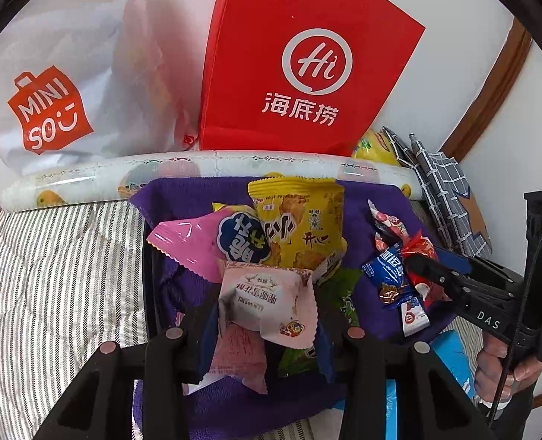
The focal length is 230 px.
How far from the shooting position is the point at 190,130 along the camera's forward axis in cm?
29.4

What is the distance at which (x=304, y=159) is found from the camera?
0.26 metres

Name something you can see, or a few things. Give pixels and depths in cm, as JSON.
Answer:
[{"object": "yellow packet", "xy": [300, 219], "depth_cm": 12.0}, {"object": "pale pink snack packet", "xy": [268, 300], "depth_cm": 8.8}]

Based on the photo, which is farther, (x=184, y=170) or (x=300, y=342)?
(x=184, y=170)

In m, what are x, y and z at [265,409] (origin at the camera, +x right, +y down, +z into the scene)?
(-0.002, 0.117, 0.106)

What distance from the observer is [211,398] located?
108 millimetres

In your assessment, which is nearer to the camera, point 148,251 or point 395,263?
point 148,251

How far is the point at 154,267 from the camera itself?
0.484 feet

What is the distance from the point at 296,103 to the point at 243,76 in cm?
7.0

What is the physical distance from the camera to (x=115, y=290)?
15.1cm

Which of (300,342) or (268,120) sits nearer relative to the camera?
(300,342)

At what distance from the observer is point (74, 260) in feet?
0.49

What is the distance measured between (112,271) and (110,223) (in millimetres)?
54

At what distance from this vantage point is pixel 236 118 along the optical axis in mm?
245

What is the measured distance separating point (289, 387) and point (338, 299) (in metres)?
0.08

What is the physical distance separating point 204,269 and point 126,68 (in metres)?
0.18

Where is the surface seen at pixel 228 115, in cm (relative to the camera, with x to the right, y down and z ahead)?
(-4.8, -11.9, 23.9)

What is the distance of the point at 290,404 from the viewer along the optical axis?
0.11 m
